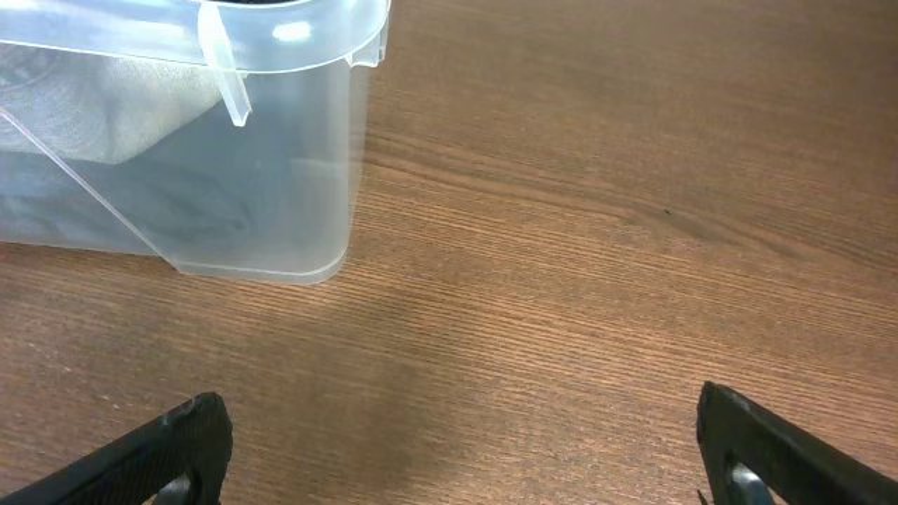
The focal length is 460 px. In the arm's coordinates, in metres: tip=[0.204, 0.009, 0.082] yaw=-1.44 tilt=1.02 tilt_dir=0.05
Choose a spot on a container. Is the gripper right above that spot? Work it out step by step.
Container: at (183, 103)
Spot straight below the gripper: (411, 477)
Offset right in the picture: about -0.069 m
Offset up in the picture: about 0.069 m
Picture right, in the arm's axes = (cos(yaw), sin(yaw)) = (cos(-1.44), sin(-1.44)) = (0.130, -0.991)
Picture up, in the arm's axes = (-sin(yaw), cos(yaw)) = (0.991, 0.130)
Move = offset right * picture right + offset up * picture up = -0.069 * (0.130, -0.991) + 0.069 * (0.991, 0.130) = (0.059, 0.077) m
New position = tip + move = (0.204, 0.009) + (0.059, 0.077) = (0.263, 0.086) m
Length of the move = sqrt(0.059^2 + 0.077^2) = 0.097 m
Lined up (within 0.02 m)? 0.097 >= 0.02, so no
